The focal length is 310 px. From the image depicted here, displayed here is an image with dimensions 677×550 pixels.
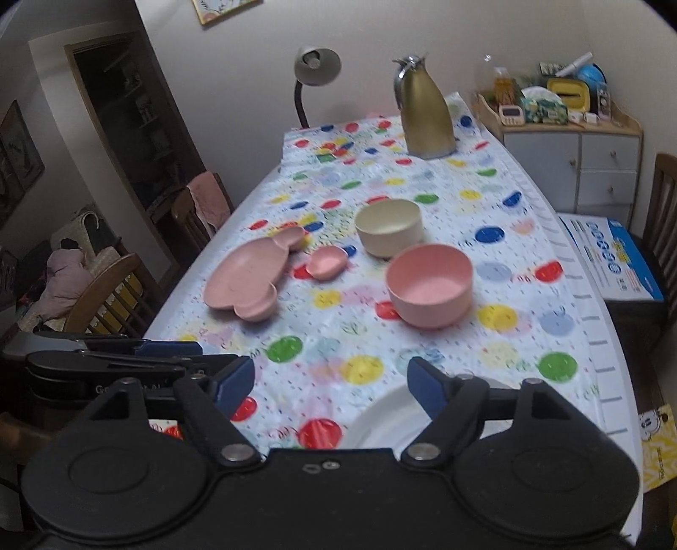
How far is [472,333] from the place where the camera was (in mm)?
342

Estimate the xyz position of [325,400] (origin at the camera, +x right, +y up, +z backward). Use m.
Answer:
(-0.008, -0.125, -0.336)

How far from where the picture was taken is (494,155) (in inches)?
24.71

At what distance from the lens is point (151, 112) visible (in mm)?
2437

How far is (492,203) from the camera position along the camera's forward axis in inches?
20.43

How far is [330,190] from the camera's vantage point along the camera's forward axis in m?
0.764

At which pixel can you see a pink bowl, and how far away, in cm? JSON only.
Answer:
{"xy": [427, 285], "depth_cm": 41.4}

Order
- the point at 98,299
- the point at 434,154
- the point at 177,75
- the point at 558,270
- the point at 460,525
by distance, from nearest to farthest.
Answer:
the point at 460,525 → the point at 558,270 → the point at 434,154 → the point at 98,299 → the point at 177,75

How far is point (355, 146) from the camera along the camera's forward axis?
928mm

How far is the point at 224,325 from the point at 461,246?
15.73 inches

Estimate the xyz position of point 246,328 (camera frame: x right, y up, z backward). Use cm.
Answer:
(-13.0, -6.2, -46.6)

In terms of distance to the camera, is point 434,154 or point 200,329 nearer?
point 200,329

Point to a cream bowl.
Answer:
(389, 227)

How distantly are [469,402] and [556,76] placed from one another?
4.226ft

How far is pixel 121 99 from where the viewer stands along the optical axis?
2.340 m

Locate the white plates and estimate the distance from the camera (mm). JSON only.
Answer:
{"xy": [383, 416], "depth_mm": 276}

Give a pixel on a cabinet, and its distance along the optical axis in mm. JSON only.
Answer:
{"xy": [575, 160], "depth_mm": 723}

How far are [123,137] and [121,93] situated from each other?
528 mm

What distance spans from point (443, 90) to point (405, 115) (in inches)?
17.75

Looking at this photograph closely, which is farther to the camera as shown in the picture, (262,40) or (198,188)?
(198,188)

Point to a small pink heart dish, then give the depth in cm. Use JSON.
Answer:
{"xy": [328, 262], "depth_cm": 52.3}

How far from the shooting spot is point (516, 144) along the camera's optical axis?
2.469ft

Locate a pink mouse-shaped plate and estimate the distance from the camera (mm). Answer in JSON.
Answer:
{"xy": [250, 279], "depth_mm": 563}
